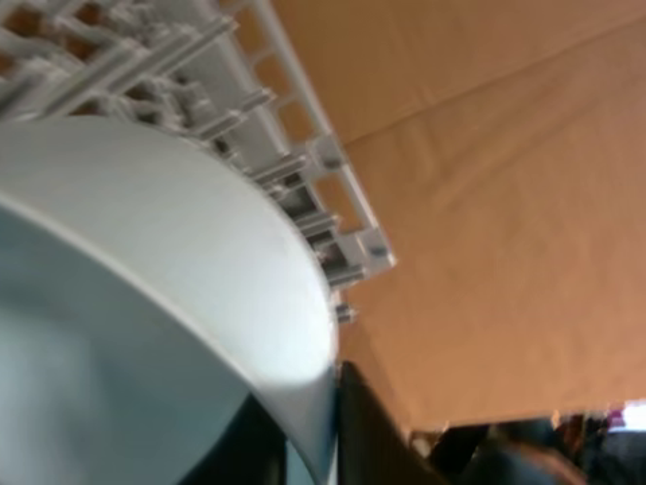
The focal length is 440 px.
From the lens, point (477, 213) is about 44.9 cm away.
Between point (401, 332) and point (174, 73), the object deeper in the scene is point (401, 332).
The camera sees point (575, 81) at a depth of 37.4 cm.
